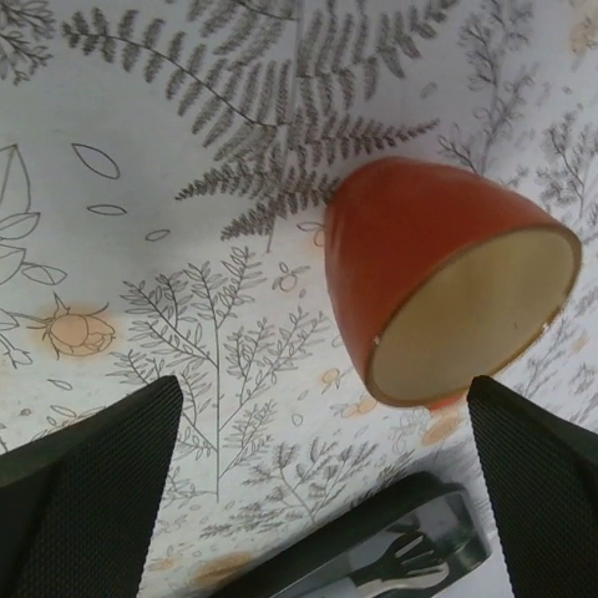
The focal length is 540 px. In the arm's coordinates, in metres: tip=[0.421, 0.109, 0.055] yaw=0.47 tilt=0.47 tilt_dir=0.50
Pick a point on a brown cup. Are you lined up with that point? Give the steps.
Brown cup: at (452, 261)
Going straight down, the gripper lands at: (270, 278)
Error right in the image: about 0.024 m
Error up in the image: about 0.044 m
Image right, in the arm's axes = (cos(yaw), sin(yaw)) = (cos(0.47), sin(0.47)) = (0.892, 0.453)
Image up, in the arm's axes = (-sin(yaw), cos(yaw)) = (-0.453, 0.892)
Move = error right * image right + error up * image up = 0.024 * (0.892, 0.453) + 0.044 * (-0.453, 0.892) = (0.001, 0.050) m
Target = tip + move = (0.421, 0.109) + (0.001, 0.050) = (0.422, 0.159) m
Distance to move = sqrt(0.001^2 + 0.050^2) = 0.050 m
Lined up (within 0.02 m)? 0.050 >= 0.02, so no
